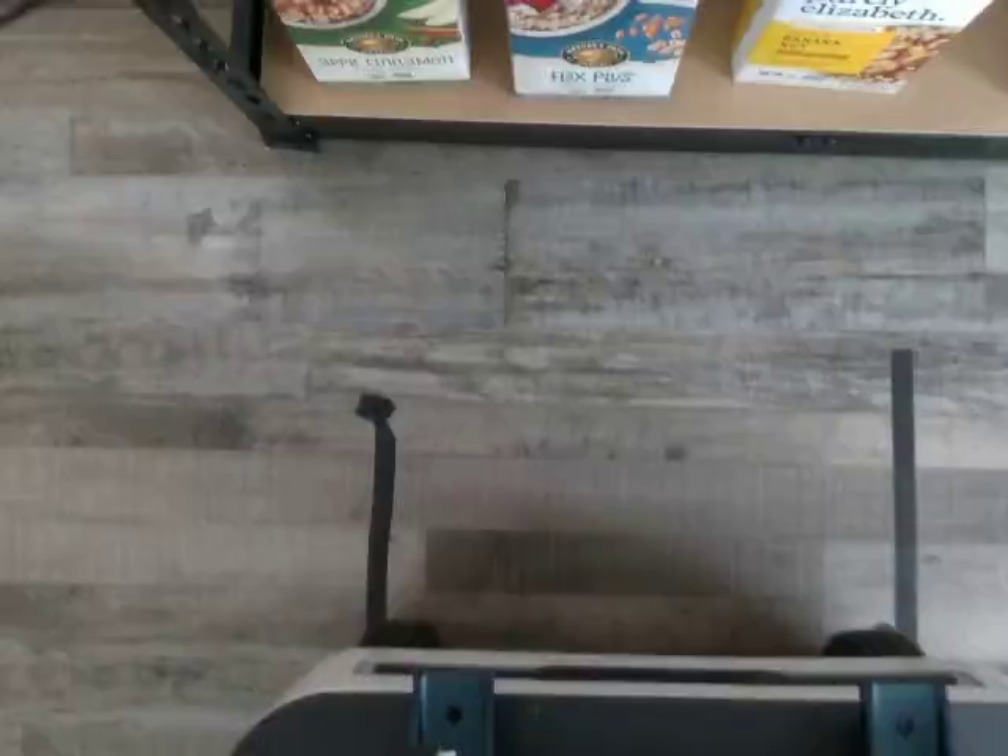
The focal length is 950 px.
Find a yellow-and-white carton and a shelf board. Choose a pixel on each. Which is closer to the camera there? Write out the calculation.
Yellow-and-white carton: pixel (867, 46), depth ≈ 68.3 cm
Shelf board: pixel (956, 98), depth ≈ 77.0 cm
Compare the depths: 68.3 < 77.0
Closer: yellow-and-white carton
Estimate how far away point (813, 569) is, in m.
0.84
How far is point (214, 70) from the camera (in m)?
0.68
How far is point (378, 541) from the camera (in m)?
0.86
